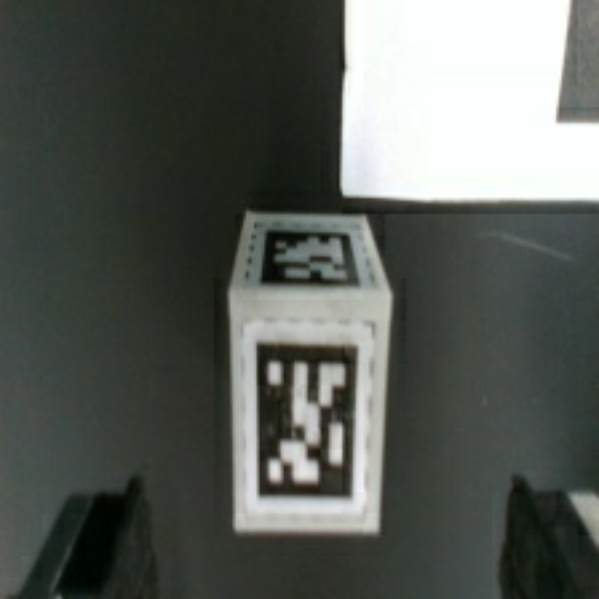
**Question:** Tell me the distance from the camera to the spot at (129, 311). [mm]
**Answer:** 113

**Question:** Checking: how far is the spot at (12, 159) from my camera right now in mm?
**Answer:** 105

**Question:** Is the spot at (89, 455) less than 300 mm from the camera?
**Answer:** Yep.

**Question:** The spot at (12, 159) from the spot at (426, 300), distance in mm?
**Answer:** 108

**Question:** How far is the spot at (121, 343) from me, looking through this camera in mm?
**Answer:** 115

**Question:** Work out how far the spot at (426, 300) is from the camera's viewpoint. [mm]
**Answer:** 113

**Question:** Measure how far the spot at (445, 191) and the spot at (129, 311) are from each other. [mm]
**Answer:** 84

